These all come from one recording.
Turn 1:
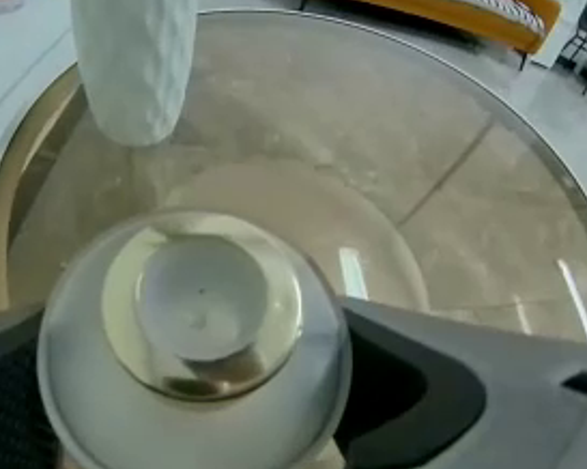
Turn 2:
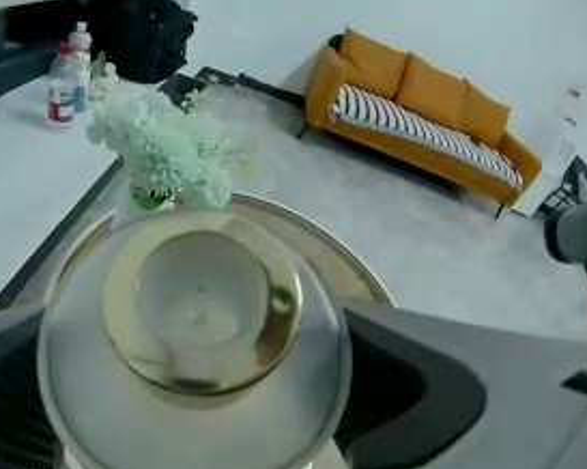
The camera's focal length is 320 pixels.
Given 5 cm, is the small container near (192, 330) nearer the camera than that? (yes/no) No.
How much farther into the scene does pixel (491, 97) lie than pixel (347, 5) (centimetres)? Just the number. 53.1
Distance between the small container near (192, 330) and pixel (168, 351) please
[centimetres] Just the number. 0.8
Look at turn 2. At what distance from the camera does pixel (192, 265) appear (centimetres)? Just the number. 8.2
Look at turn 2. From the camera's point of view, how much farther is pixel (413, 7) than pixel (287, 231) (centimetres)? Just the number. 130.9
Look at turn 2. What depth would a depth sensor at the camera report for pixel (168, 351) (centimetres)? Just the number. 7.7
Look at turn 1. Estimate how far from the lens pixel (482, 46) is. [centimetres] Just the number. 211.6
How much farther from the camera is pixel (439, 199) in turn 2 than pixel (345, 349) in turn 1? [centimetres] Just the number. 224.2
